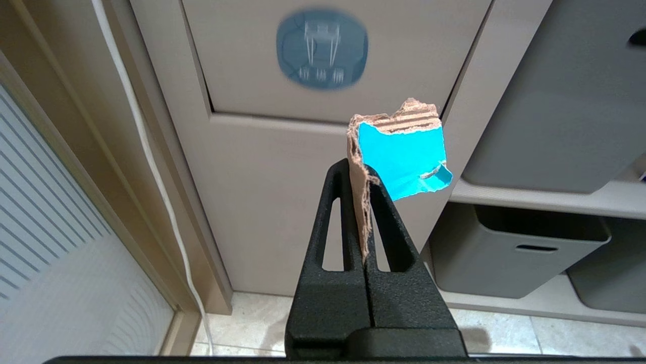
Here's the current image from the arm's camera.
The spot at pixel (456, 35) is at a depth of 33.2cm.
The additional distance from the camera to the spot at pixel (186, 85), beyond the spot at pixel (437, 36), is 5.9cm.
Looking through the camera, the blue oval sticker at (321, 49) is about 35.6cm away.
